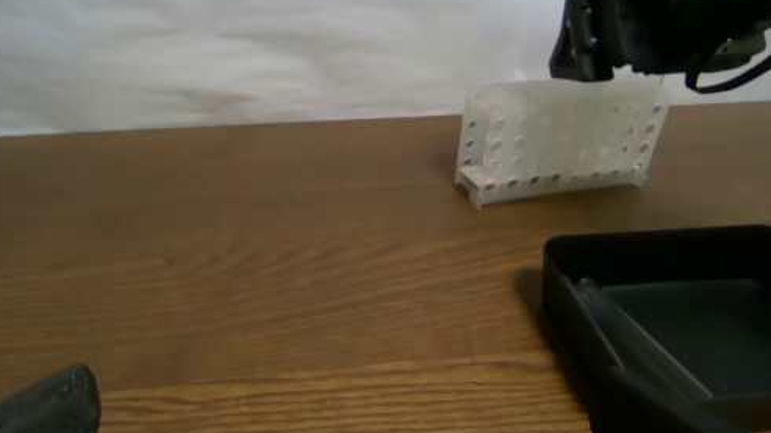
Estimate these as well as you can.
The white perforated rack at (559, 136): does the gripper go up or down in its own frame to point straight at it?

down

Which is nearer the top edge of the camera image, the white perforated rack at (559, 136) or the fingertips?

the white perforated rack at (559, 136)

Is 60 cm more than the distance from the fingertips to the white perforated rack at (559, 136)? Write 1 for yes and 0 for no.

1

